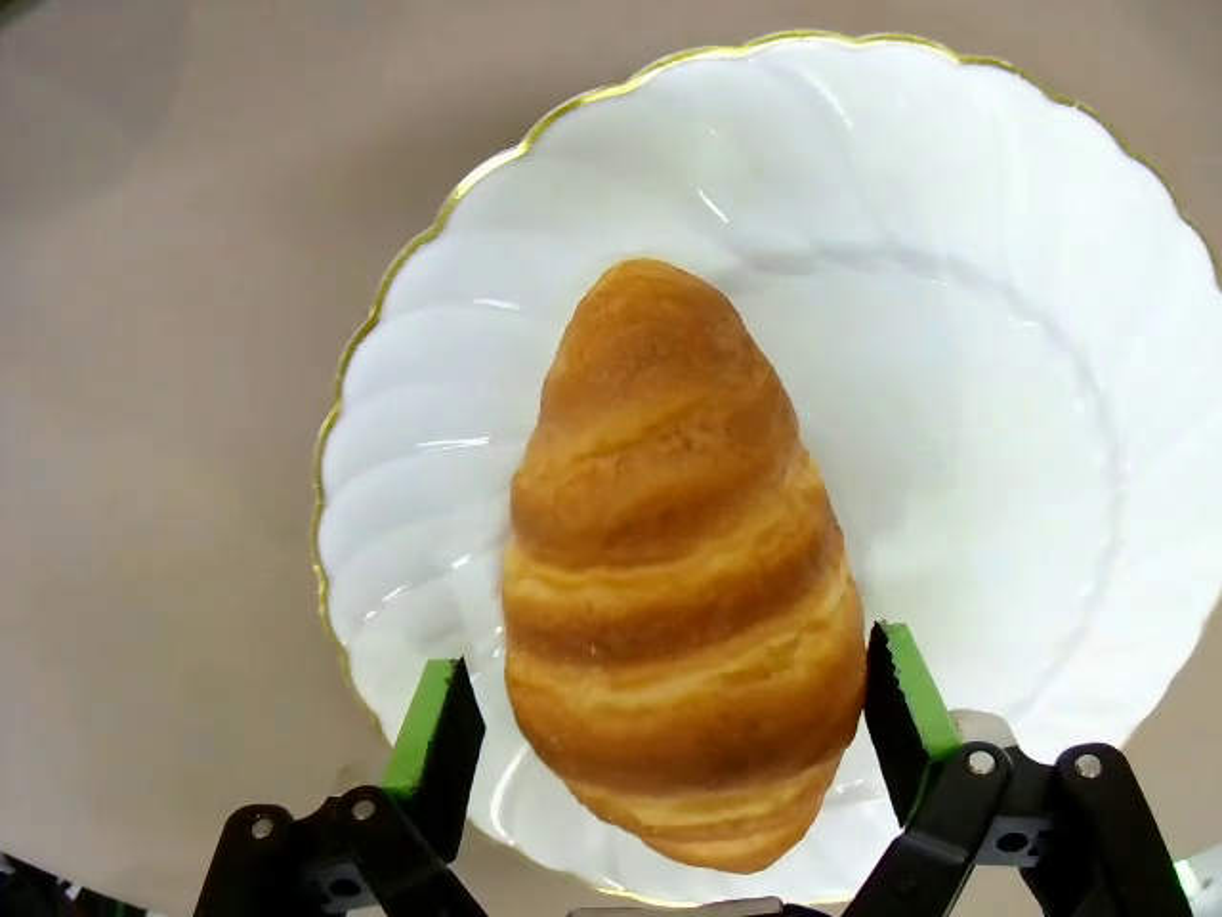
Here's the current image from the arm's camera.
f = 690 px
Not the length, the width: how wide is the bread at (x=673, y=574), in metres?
0.06 metres
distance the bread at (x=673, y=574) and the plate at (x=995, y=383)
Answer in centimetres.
8 centimetres
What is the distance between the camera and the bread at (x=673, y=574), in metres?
0.11 metres
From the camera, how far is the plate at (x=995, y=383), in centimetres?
13 centimetres
